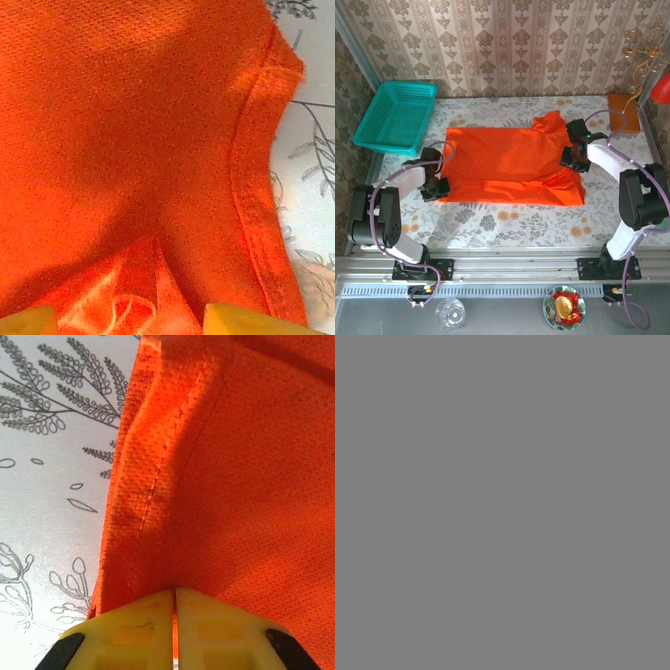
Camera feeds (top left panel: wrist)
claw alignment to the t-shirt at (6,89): left: 4.3 cm / up: 4.3 cm
